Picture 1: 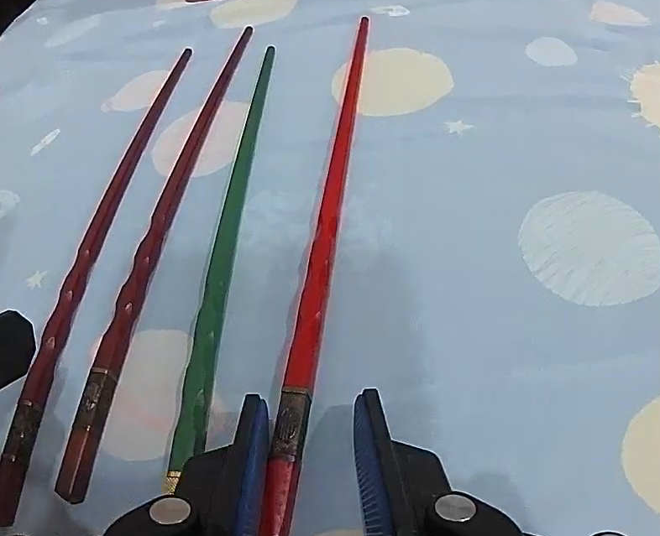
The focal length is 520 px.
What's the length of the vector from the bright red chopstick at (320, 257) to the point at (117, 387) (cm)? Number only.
7.3
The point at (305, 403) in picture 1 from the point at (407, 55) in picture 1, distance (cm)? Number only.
16.9
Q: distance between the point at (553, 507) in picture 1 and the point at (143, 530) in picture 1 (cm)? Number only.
9.2
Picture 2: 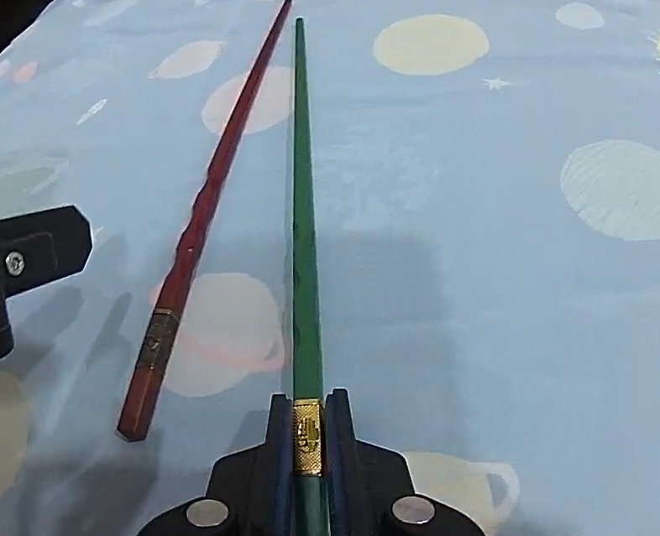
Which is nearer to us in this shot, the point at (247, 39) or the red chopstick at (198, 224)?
red chopstick at (198, 224)
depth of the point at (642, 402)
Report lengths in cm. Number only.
11.2
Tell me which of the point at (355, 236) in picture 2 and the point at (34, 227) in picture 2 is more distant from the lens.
point at (355, 236) in picture 2
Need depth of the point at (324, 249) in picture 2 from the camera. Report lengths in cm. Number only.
16.0
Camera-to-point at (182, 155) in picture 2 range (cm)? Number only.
20.4
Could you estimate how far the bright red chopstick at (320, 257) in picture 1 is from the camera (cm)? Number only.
16.0
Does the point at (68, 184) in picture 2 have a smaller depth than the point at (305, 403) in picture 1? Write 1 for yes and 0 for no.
0
